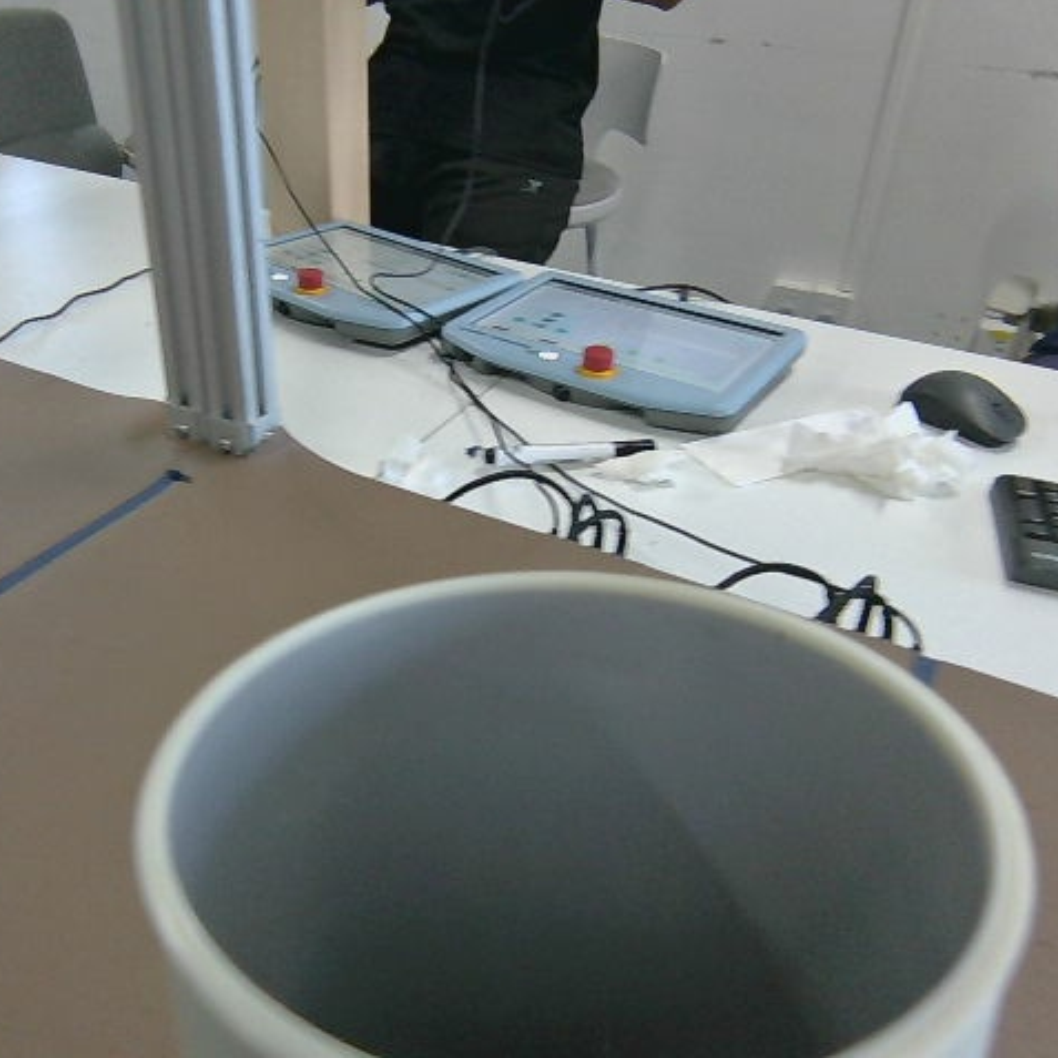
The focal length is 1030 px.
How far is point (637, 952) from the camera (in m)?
0.152
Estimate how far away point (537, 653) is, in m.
0.141
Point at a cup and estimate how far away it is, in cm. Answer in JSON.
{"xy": [500, 815], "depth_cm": 14.7}
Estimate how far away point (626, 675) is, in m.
0.140
